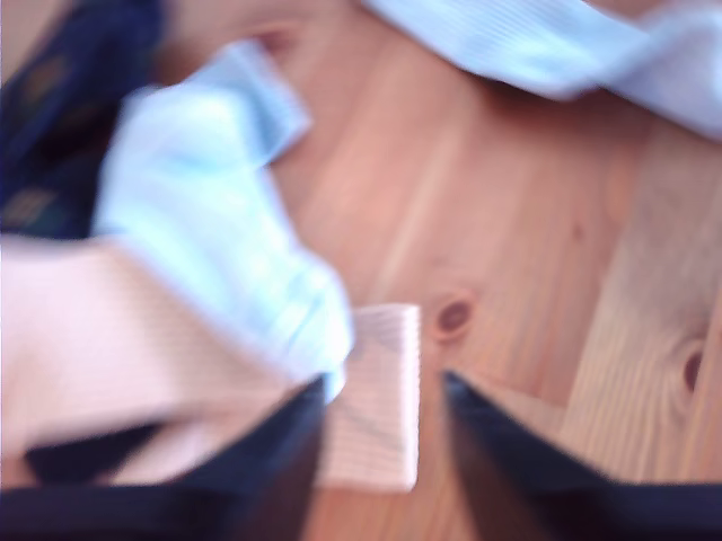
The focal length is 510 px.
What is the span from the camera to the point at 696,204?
23.1cm

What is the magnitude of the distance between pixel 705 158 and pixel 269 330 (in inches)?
8.40

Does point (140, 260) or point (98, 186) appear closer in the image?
point (140, 260)

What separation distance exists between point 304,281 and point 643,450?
0.483 feet

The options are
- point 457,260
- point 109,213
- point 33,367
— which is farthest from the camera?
point 457,260

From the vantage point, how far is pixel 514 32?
0.255 meters

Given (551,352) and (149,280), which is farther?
(551,352)

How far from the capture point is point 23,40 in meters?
0.302

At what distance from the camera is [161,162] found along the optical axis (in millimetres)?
211

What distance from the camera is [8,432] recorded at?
7.24 inches

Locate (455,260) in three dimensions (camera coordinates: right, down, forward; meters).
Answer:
(0.040, -0.007, 0.233)

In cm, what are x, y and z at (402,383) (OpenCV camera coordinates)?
(1.3, 4.3, 20.2)

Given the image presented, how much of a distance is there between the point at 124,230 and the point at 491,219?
15.7cm

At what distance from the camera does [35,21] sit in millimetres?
306

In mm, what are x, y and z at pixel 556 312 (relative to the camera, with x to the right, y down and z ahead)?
(81, 16, 221)

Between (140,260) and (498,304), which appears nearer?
(140,260)

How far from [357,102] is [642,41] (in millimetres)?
132

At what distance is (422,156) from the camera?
252 mm

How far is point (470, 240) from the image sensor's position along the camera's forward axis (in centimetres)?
23.5

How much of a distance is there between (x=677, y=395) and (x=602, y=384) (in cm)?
2.8

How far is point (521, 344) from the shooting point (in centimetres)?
21.8

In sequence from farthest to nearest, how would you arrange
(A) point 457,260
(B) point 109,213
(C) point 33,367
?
1. (A) point 457,260
2. (B) point 109,213
3. (C) point 33,367

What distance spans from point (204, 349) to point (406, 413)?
0.265ft
